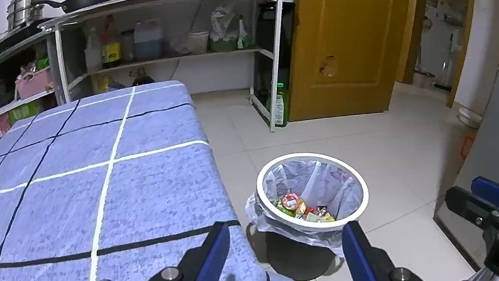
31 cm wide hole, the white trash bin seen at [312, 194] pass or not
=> yes
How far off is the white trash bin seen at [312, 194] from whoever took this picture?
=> about 63.0 cm
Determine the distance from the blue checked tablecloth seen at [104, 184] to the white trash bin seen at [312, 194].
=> about 49.6 cm
